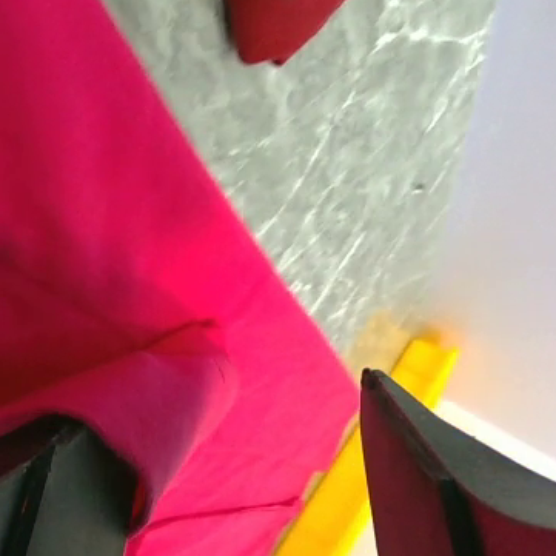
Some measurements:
the crimson cloth at (19, 248) offset from fingertips along pointing direction: 15 mm
the crimson cloth at (19, 248) lateral position vs fingertips: 53 mm to the left
